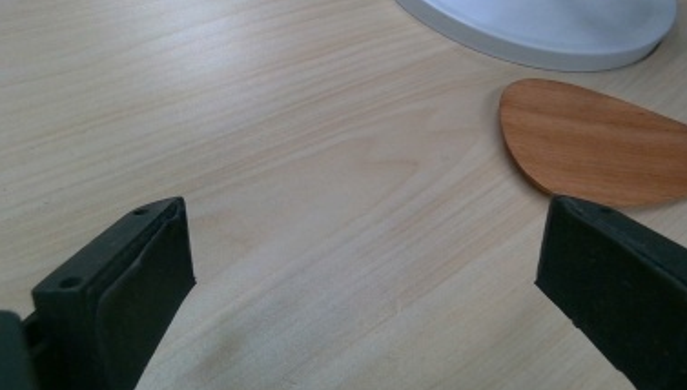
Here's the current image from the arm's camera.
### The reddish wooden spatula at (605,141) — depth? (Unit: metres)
The camera is 0.195 metres from the reddish wooden spatula at (605,141).

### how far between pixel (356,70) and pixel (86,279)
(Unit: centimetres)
Roughly 17.3 centimetres in a straight line.

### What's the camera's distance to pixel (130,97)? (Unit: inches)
Around 7.0 inches.

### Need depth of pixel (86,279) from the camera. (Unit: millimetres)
60 millimetres, roughly.

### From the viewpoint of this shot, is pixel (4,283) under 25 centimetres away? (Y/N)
Y

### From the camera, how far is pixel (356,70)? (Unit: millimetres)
It's 207 millimetres away.

